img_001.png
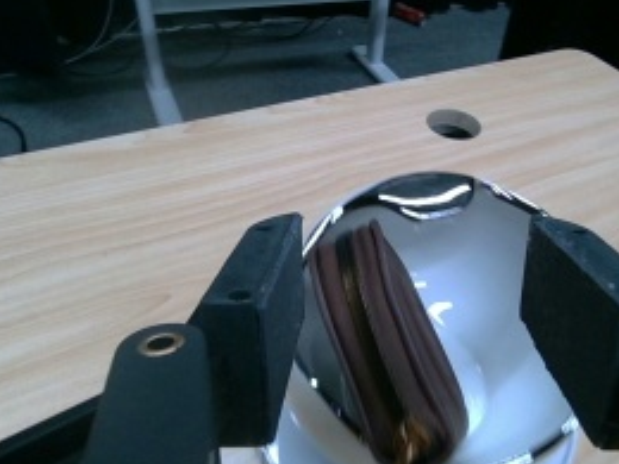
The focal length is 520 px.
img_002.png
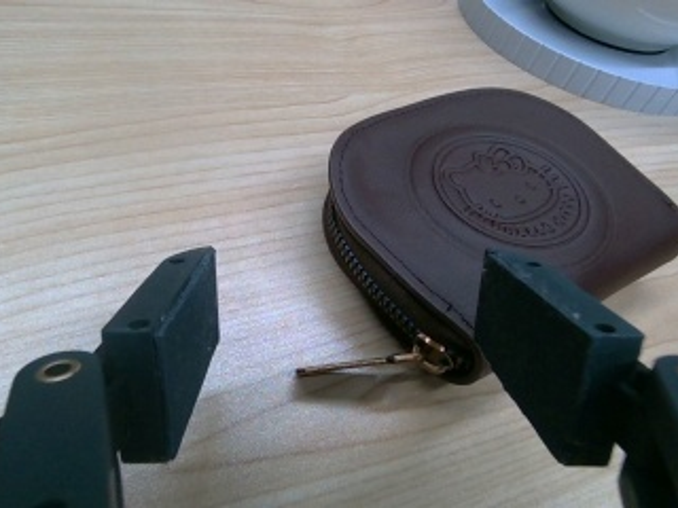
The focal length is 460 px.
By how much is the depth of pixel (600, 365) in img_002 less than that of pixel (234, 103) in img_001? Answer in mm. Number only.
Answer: 1597
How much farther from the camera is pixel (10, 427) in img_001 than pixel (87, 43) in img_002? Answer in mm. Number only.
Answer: 64
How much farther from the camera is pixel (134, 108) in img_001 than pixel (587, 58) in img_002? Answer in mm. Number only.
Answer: 1383
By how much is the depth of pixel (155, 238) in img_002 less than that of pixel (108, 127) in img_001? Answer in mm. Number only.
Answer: 1413
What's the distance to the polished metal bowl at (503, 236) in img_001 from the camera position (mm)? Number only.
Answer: 230
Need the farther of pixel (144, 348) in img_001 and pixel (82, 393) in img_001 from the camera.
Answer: pixel (82, 393) in img_001
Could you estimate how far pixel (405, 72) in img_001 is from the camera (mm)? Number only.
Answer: 1907
